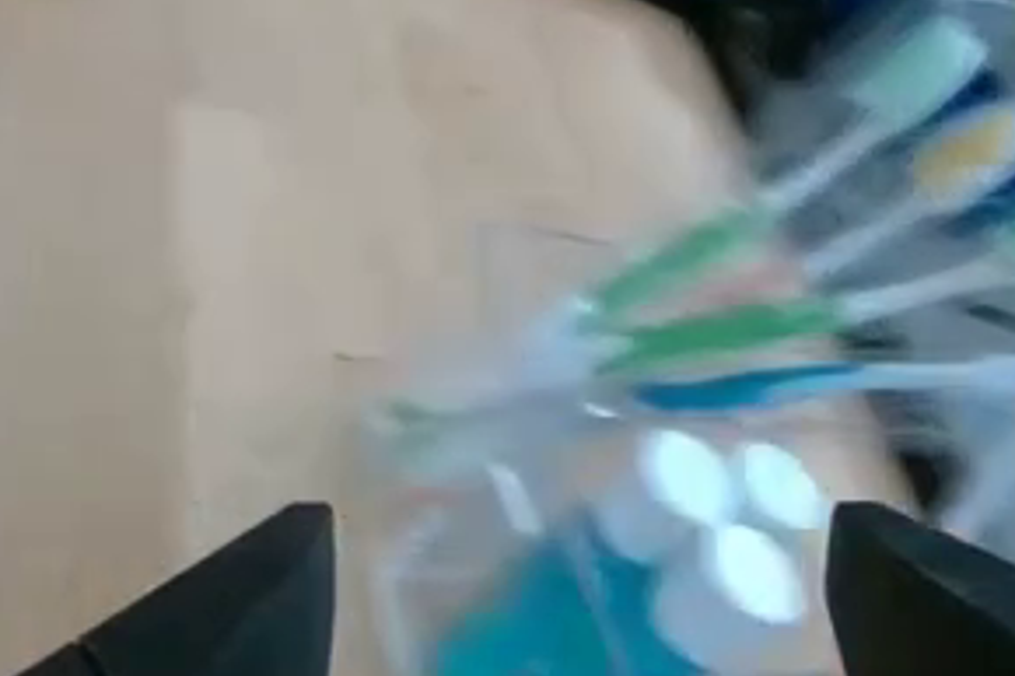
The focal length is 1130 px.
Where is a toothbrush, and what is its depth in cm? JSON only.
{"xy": [992, 141], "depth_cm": 25.5}
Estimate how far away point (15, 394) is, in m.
0.278
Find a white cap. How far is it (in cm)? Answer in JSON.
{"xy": [733, 593], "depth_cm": 22.2}
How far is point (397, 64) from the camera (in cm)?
46.0
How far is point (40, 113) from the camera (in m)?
0.340
